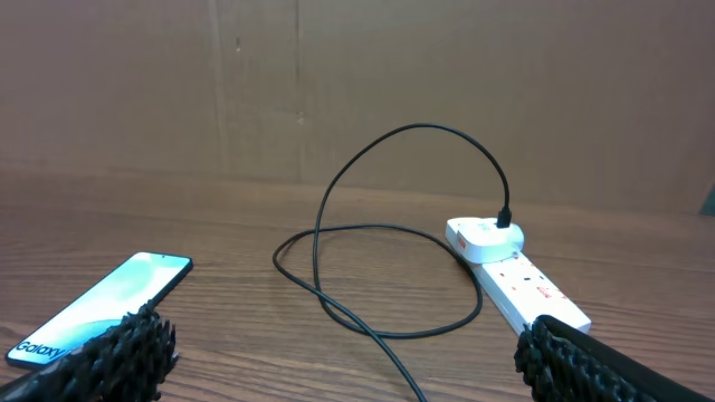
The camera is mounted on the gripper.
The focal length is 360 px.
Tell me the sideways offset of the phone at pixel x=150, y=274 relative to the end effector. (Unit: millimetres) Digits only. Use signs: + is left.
+224
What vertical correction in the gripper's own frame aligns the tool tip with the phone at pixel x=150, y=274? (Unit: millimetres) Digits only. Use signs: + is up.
-166
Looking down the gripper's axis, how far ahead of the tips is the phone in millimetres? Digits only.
250
